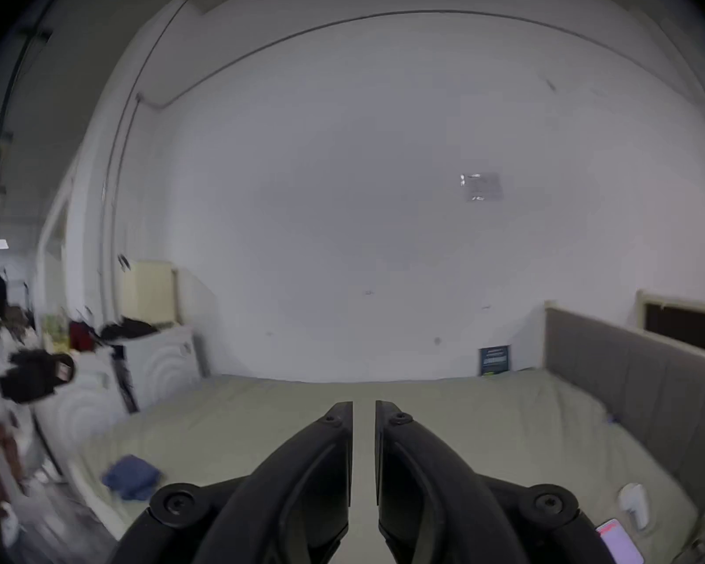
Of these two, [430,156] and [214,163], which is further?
[214,163]

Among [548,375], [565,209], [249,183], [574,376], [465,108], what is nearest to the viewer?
[574,376]

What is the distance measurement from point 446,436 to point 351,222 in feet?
3.587

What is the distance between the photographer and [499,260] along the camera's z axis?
1.145 metres

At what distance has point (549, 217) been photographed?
1.066 meters

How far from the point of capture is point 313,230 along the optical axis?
4.488 ft

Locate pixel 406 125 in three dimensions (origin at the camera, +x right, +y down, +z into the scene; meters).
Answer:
(0.305, -0.922, 1.261)

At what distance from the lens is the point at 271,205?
1.432 metres

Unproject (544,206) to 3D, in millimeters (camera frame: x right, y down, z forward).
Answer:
(1048, -440, 1074)

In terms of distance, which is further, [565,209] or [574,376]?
[565,209]

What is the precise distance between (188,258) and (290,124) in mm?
1185

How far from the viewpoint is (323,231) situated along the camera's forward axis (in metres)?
1.355

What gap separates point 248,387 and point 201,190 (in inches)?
56.26

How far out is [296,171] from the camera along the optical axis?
1.400m

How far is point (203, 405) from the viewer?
1026 mm

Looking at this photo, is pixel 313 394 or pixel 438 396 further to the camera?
pixel 313 394

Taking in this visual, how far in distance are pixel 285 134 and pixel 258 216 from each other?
57.1 centimetres

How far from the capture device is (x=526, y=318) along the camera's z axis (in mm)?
1100

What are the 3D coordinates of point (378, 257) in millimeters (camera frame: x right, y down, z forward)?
(133, -128, 1287)

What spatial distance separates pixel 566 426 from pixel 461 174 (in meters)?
1.254

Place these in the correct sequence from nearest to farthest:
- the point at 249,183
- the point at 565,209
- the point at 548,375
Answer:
the point at 548,375
the point at 565,209
the point at 249,183

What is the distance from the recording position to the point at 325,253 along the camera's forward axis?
135.1cm

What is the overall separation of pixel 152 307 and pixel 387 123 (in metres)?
1.973
